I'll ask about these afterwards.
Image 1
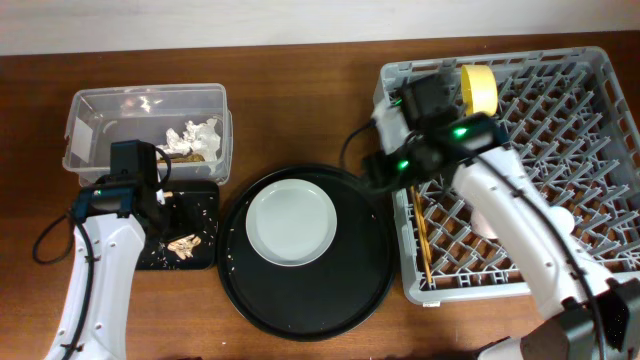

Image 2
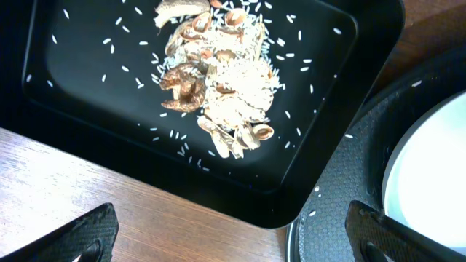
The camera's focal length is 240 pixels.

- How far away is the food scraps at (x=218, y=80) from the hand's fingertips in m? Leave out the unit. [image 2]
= 0.115
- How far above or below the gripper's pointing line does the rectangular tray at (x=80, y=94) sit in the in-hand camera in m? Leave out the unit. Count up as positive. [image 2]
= 0.010
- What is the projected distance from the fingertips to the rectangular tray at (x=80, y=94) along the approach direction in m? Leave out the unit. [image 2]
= 0.130
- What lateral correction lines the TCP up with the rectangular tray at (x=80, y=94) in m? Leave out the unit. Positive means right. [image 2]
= -0.136
